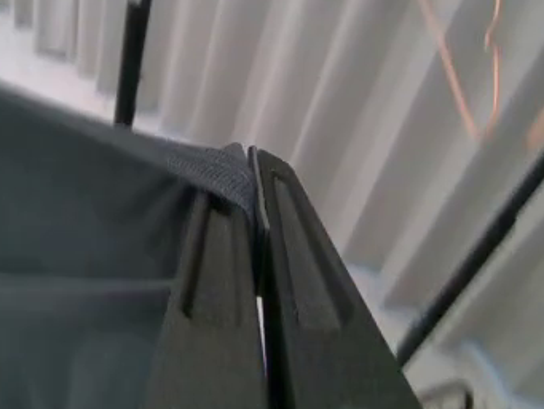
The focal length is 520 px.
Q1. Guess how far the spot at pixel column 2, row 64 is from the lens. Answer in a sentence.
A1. Measured from the camera, the spot at pixel column 2, row 64 is 6.5 ft away.

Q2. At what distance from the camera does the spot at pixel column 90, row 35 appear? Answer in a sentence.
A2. The distance between the lens and the spot at pixel column 90, row 35 is 6.5 ft.

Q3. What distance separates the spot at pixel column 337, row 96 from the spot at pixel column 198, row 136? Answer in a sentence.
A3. The distance from the spot at pixel column 337, row 96 to the spot at pixel column 198, row 136 is 1.8 ft.

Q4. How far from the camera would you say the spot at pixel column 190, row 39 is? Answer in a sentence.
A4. The camera is separated from the spot at pixel column 190, row 39 by 5.7 ft.

